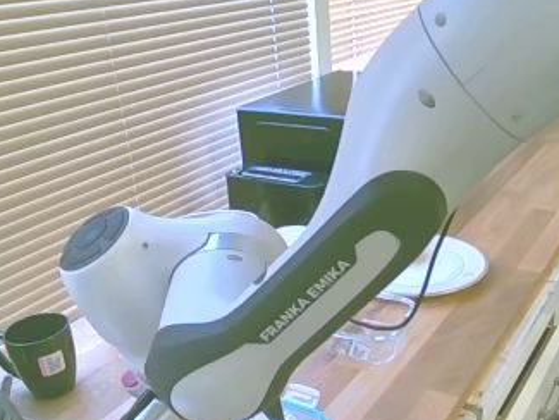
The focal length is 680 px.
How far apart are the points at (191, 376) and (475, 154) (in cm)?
23.7
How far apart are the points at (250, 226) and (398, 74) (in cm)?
19.7
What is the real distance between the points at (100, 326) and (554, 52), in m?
0.393
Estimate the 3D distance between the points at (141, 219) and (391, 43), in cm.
24.3
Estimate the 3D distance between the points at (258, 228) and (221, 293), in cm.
8.2
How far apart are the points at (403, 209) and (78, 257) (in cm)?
26.8
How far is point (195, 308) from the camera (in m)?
0.485
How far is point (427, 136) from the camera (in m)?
0.398
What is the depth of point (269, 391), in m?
0.480
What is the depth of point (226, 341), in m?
0.451
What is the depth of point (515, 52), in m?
0.367
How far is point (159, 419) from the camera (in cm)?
62.2
